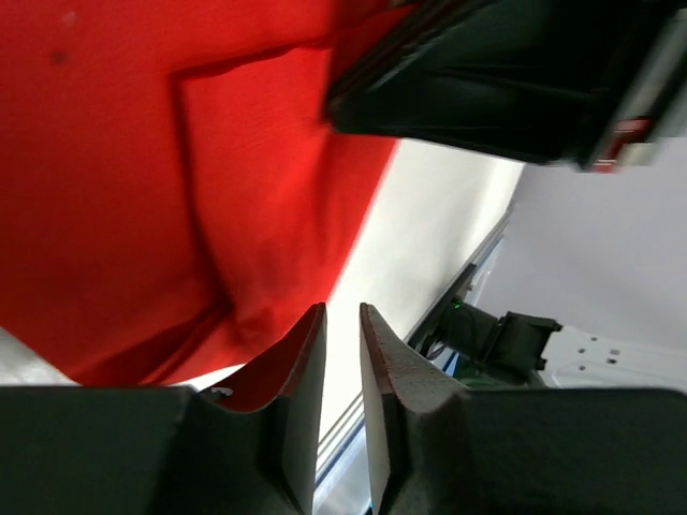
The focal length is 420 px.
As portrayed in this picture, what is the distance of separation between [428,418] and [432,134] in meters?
0.118

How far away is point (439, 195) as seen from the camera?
316 millimetres

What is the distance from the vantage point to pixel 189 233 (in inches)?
4.80

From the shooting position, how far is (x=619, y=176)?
24.51 inches

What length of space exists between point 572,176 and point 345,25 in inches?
25.36

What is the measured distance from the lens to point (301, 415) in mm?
72

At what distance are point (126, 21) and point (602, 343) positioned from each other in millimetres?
475

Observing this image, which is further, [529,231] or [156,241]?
[529,231]

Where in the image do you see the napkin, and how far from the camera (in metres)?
[162,161], 0.105 metres

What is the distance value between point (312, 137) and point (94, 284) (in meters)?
0.081

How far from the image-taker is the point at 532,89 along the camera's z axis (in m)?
0.126

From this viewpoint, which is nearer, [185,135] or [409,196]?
[185,135]

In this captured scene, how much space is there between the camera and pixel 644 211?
61.5cm

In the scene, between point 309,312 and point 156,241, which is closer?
point 156,241

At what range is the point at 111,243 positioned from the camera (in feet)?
0.337

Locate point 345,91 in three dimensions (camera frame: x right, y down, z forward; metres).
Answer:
(0.005, -0.052, 0.139)

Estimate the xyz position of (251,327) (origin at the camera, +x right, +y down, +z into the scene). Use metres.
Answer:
(-0.029, 0.028, 0.154)

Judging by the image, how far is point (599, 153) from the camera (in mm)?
130
